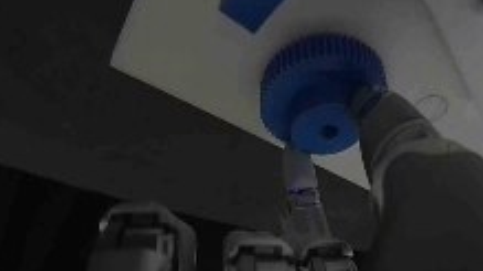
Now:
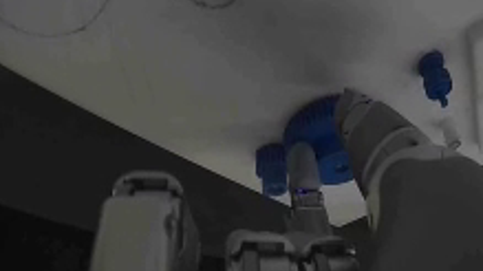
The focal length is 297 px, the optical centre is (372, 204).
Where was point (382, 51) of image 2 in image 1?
out of view
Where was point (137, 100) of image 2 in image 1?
[352, 160]
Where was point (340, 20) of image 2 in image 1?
out of view
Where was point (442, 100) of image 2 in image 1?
out of view
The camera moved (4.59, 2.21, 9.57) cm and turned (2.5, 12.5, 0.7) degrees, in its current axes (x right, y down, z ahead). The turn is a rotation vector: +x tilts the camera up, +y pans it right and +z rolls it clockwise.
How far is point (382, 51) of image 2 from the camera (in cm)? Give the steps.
Same point in image 1: out of view, so can't triangulate
Depth: about 12.8 cm
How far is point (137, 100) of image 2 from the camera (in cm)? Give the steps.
Same point in image 1: (352, 160)
Lens distortion: too large to triangulate
Depth: about 10.5 cm
